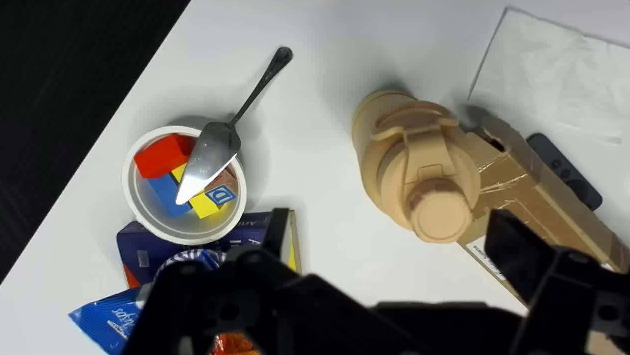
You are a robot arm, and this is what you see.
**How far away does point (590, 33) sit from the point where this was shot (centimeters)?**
It's 42.9 centimeters away.

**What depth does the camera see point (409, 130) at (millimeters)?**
I'd say 256 millimeters.

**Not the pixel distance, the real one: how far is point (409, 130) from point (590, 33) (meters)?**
It comes to 0.338 meters.

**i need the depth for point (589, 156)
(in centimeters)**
Around 47.2 centimeters.

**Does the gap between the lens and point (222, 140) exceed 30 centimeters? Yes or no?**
yes

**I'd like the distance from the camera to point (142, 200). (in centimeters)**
It's 48.6 centimeters away.

